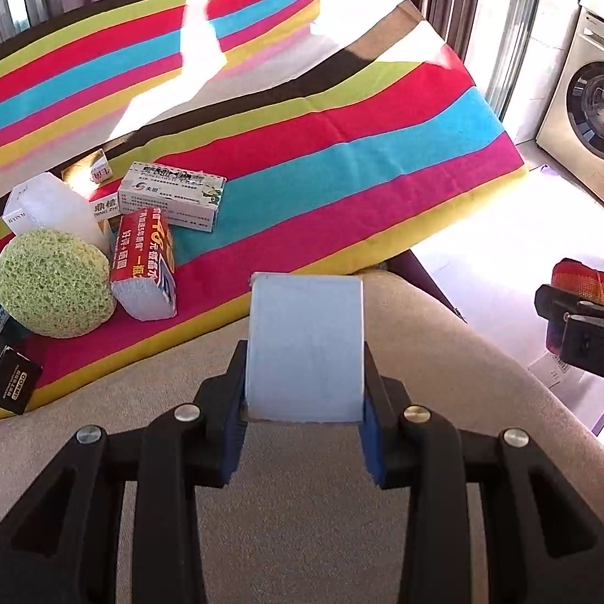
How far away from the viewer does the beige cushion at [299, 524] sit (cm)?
11.0 centimetres
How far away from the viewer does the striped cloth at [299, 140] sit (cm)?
30.4 centimetres
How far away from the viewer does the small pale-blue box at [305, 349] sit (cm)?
9.5 centimetres
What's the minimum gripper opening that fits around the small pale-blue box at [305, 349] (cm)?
3.4 centimetres
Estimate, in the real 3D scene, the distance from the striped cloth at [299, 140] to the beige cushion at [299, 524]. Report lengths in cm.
29.7 centimetres
